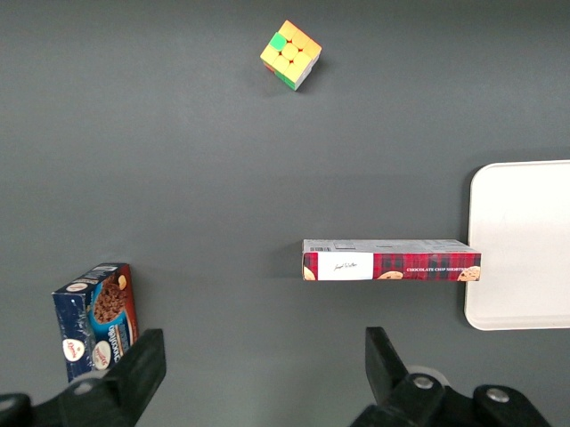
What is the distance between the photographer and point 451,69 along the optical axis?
0.488 m

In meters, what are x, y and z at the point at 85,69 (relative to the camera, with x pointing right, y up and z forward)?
(-0.292, 0.214, 0.495)

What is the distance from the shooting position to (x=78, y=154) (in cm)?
51.8

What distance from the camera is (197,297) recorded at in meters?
0.558

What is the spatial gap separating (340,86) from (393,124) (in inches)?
3.70

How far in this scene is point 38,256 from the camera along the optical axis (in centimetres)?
54.8

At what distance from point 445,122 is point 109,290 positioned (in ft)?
1.768

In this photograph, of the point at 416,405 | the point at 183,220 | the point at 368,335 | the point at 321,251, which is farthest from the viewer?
the point at 183,220

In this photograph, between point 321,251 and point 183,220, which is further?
point 183,220

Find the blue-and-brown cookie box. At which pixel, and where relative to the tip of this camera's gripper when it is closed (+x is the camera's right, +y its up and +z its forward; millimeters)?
[94,318], offset (-240, -79, 285)

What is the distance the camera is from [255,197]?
1.727 ft

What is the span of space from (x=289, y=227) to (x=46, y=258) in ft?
1.282

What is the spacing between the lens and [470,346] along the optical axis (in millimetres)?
566

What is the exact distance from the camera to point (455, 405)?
0.324 ft

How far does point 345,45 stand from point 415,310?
417mm

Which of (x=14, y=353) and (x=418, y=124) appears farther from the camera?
(x=14, y=353)

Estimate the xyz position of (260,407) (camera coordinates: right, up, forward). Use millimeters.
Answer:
(-47, -328, 594)

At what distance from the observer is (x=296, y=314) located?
0.560 metres
